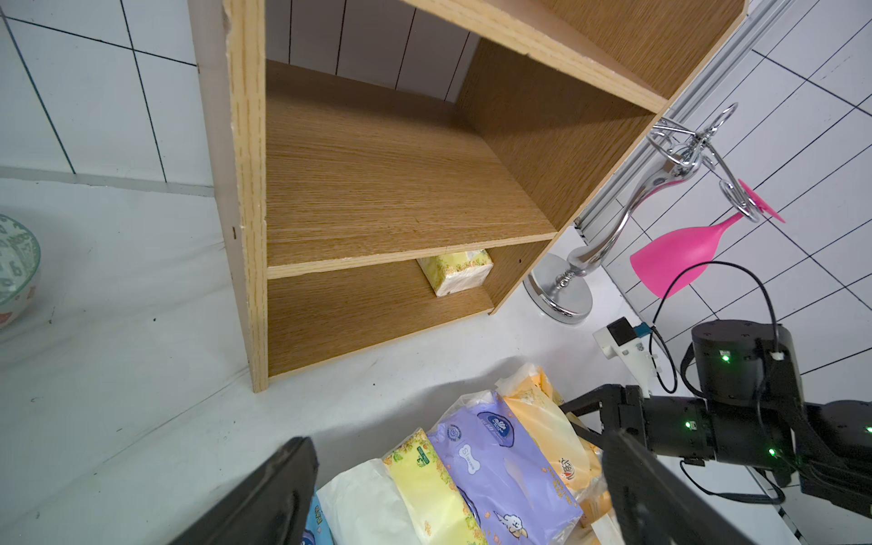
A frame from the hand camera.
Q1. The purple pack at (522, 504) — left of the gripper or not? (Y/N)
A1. N.

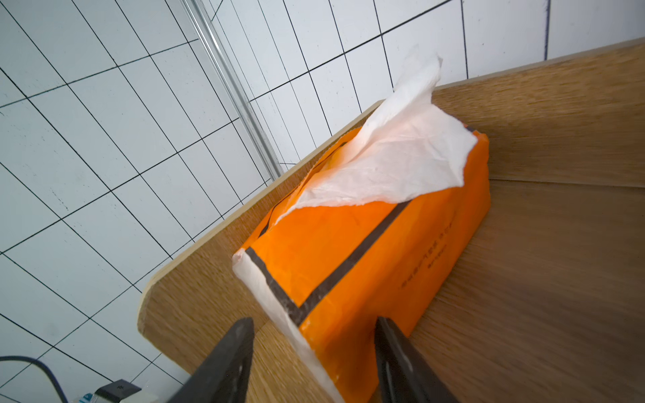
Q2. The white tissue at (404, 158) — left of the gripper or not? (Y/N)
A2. N.

